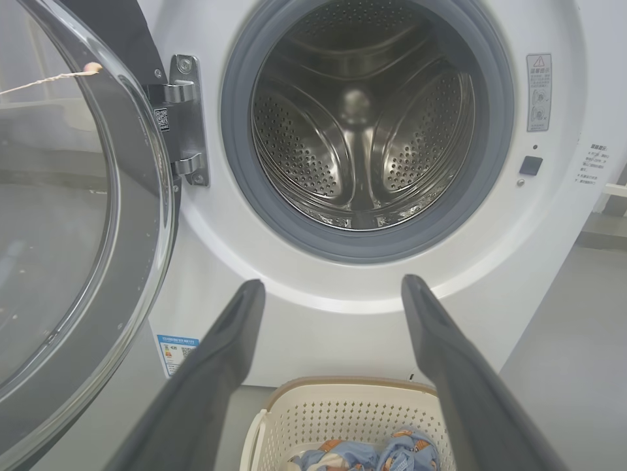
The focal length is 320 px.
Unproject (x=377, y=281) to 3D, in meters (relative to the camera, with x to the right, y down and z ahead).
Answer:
(0.094, 0.069, 0.463)

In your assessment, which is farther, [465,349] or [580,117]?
[580,117]

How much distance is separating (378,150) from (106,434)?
2.347 ft

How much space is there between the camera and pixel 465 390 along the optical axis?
0.062 meters

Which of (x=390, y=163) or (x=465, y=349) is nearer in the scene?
(x=465, y=349)

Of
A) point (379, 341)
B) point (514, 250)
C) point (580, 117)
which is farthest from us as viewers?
point (379, 341)

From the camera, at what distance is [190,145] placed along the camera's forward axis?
14.95 inches

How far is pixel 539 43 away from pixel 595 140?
12.5cm

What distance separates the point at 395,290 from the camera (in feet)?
1.532

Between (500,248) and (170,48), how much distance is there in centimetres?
45.1

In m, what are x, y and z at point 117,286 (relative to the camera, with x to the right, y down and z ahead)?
(-0.154, 0.041, 0.263)

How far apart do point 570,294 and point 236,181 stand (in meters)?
1.070

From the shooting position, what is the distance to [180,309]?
487 mm

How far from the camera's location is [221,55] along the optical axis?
344mm

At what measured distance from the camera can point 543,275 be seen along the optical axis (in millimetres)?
419

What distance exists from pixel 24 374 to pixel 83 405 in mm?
60

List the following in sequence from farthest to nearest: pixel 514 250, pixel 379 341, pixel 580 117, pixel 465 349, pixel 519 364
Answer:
pixel 519 364 > pixel 379 341 > pixel 514 250 > pixel 580 117 > pixel 465 349

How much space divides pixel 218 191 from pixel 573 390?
806 millimetres

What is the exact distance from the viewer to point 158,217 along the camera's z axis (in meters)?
0.247

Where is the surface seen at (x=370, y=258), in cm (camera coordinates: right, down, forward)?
(8.1, 3.4, 44.6)

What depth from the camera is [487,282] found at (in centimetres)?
42.9

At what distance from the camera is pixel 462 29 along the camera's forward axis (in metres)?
0.312

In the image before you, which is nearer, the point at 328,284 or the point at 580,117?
the point at 580,117
